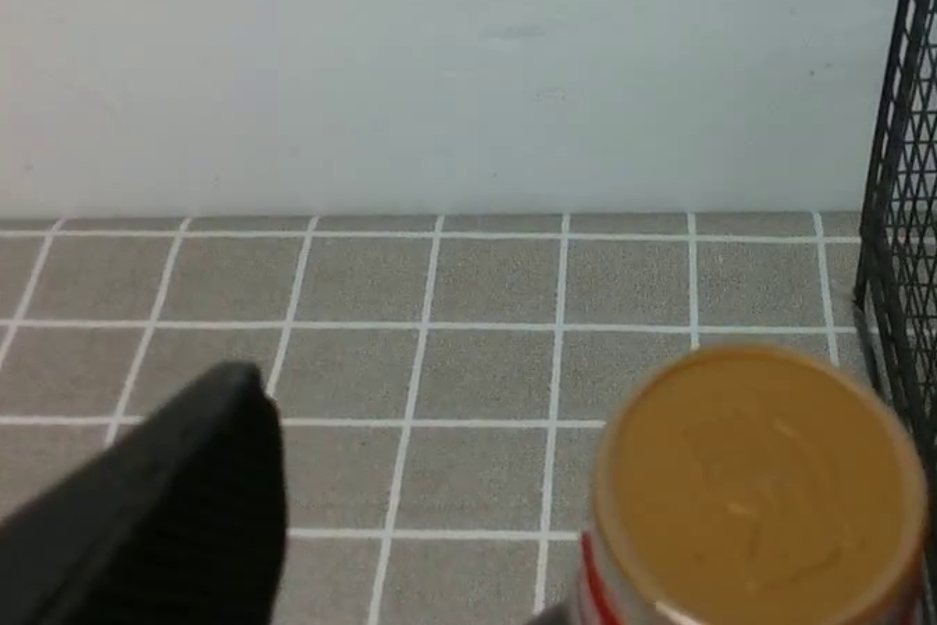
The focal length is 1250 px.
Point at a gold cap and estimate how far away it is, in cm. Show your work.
Position in the image: (756, 469)
Edge pixels: (594, 485), (925, 485)
Span in pixels = 925 - 594 = 331 px
True span: about 3.2 cm
Distance = focal length * true span / span in pixels = 1250 * 3.2 / 331 = 12.1 cm
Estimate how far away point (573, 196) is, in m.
0.49
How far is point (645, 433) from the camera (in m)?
0.13
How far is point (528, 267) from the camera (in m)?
0.48
